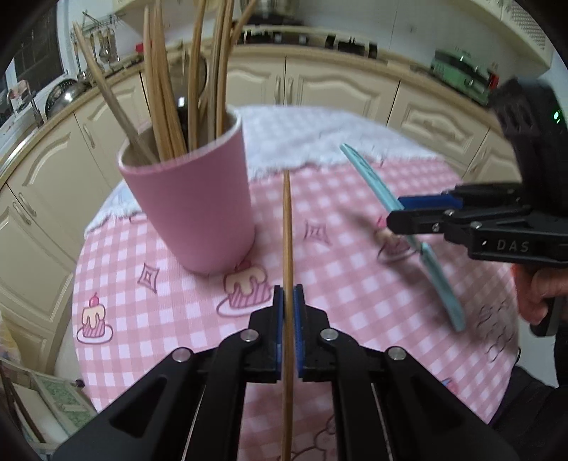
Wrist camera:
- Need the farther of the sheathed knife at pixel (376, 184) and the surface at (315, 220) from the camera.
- Probably the surface at (315, 220).
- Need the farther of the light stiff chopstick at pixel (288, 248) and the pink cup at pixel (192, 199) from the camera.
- Probably the light stiff chopstick.
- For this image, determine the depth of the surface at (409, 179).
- Around 26.1 cm.
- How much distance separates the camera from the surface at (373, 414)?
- About 4.1 cm.
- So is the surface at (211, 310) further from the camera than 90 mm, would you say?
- yes
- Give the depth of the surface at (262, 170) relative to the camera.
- It's about 24.2 cm away.
